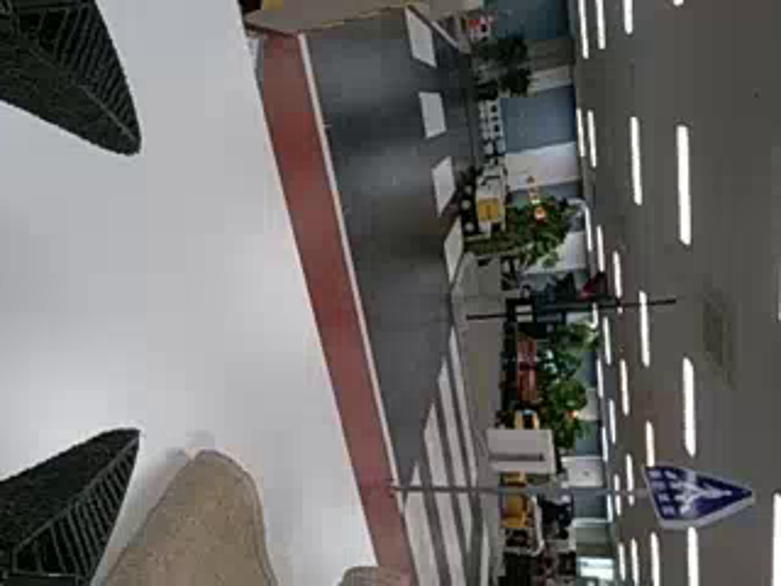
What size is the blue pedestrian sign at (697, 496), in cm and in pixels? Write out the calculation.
Actual span ~ 51.7 cm
Endpoints: (650, 496), (752, 496)
Span in pixels = 752 - 650 = 102 px
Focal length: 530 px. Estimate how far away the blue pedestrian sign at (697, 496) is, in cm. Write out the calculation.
Distance from the camera = focal length * actual span / span in pixels = 530 * 51.7 / 102 = 268.6 cm
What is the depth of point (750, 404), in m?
4.550
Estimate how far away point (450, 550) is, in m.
5.063
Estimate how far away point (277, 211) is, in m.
0.520
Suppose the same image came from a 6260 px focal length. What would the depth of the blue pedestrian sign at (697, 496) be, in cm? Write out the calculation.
Distance from the camera = focal length * actual span / span in pixels = 6260 * 51.7 / 102 = 3173.0 cm
